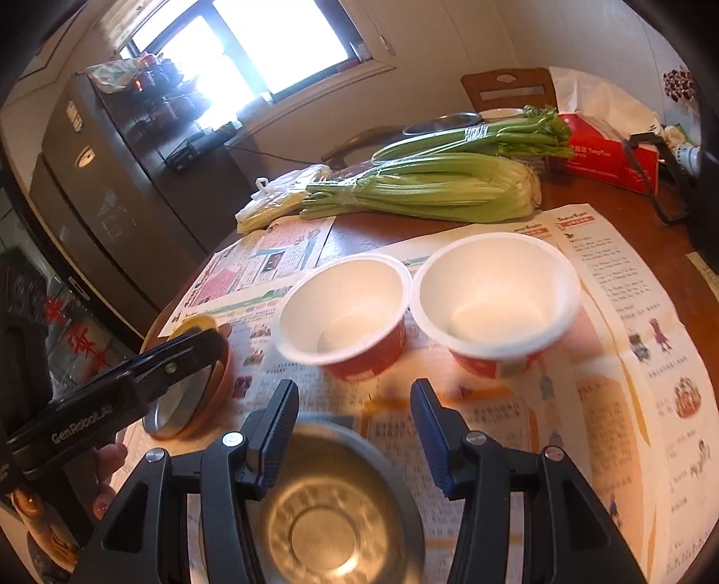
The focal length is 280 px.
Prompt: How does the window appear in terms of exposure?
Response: The window appears overexposed, with its panes washed out to bright white.

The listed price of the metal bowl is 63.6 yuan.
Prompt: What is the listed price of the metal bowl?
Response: 63.6 yuan

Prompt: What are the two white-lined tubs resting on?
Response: Sheets of printed newspaper

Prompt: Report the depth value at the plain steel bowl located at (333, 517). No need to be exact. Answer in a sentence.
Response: In camera coordinates, the plain steel bowl located at (333, 517) has a depth of 139 millimetres.

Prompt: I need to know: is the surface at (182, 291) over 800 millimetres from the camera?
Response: no

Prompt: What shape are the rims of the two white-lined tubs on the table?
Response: The rims of the two tubs are round.

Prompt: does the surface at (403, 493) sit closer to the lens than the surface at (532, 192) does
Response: yes

